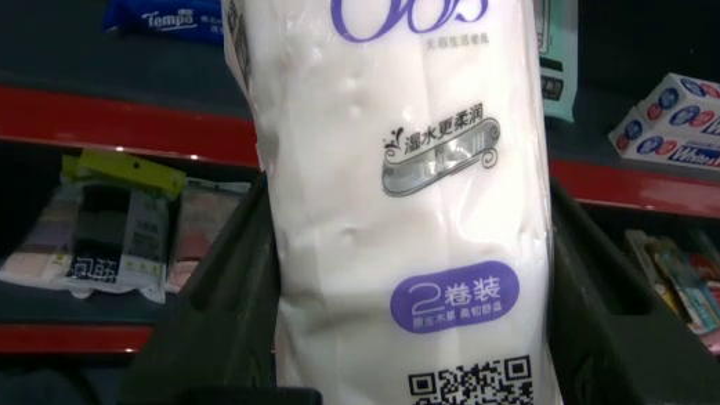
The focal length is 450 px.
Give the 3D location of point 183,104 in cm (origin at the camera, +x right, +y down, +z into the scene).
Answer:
(-13.5, -7.5, 34.9)

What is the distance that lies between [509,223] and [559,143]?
1.337 feet

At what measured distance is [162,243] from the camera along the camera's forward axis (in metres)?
0.708

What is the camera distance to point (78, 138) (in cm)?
33.9

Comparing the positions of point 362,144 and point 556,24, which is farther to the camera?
point 556,24

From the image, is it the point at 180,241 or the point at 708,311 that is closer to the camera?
the point at 180,241

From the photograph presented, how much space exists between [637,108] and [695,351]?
1.526 ft

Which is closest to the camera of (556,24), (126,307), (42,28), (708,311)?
(42,28)

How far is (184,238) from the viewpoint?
709 mm

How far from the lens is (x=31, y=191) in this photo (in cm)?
69.2

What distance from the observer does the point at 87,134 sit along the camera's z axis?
33.9 centimetres

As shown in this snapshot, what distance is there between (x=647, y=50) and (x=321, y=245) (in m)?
0.692

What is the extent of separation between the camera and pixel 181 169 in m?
0.762

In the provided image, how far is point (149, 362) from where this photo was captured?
0.071 meters

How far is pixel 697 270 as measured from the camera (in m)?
1.022

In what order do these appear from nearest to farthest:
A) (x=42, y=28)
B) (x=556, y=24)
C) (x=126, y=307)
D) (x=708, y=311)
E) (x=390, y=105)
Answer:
(x=390, y=105)
(x=42, y=28)
(x=556, y=24)
(x=126, y=307)
(x=708, y=311)

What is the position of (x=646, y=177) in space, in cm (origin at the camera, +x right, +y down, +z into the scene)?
(29.9, -2.6, 47.6)

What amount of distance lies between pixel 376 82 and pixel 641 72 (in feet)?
2.171

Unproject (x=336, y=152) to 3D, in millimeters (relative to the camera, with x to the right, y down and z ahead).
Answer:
(-5, -10, 90)

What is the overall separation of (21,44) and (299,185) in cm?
37.1

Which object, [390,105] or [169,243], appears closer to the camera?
[390,105]

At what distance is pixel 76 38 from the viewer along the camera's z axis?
36.8cm

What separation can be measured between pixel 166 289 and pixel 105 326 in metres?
0.088
